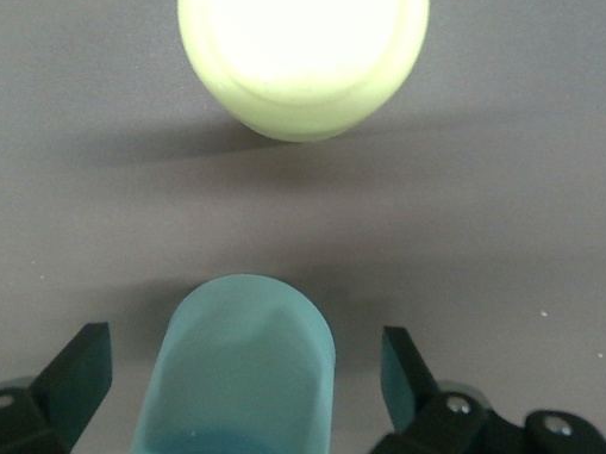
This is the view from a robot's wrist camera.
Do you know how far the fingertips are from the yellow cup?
~11.6 cm
